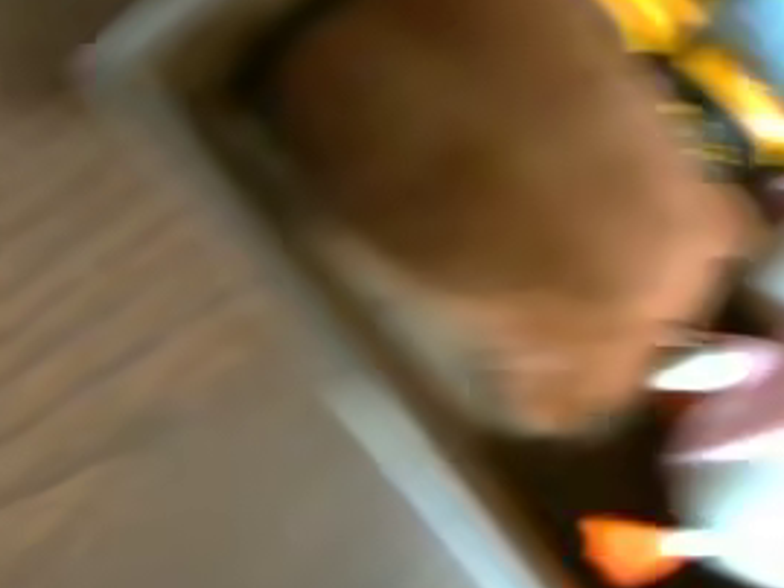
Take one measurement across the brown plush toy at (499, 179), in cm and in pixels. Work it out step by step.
True size ≈ 6.2 cm
Endpoints: (397, 268), (635, 62)
Apparent size = √((635 − 397)² + (268 − 62)²) = 315 px
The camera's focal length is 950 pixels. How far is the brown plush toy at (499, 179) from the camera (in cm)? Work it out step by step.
Distance = focal length × true size ÷ apparent size = 950 × 6.2 ÷ 315 = 18.7 cm
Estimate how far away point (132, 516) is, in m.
0.268
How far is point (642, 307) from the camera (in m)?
0.194
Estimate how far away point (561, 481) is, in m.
0.261
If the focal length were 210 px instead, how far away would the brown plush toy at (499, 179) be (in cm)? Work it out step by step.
Distance = focal length × true size ÷ apparent size = 210 × 6.2 ÷ 315 = 4.1 cm
